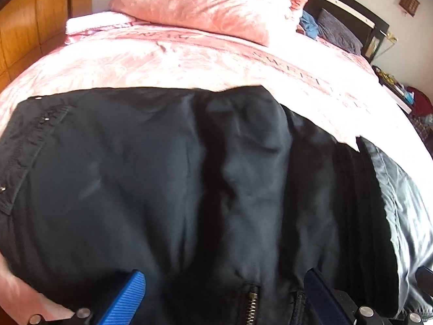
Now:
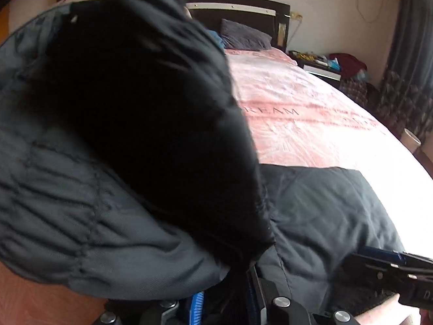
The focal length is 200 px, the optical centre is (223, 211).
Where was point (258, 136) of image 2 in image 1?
[356, 125]
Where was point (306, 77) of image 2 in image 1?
[387, 96]
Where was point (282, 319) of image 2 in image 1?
on the gripper
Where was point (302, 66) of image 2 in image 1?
[381, 85]
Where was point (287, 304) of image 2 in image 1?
on the gripper
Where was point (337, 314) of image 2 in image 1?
on the gripper
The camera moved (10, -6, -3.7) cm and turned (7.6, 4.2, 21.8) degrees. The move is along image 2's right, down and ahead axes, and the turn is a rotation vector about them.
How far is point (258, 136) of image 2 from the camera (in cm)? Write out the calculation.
Same point in image 1: (356, 125)
Lens distortion: too large to triangulate
Estimated depth: about 40.4 cm
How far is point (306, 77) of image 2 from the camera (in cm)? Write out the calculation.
Same point in image 1: (387, 96)
Lens distortion: too large to triangulate
Estimated depth: about 84.1 cm
